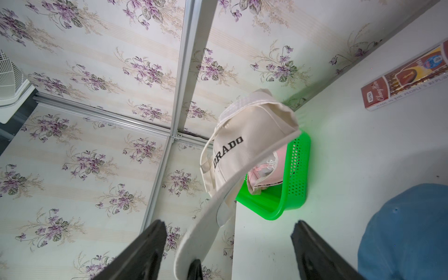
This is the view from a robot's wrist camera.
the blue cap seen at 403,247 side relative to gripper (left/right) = right
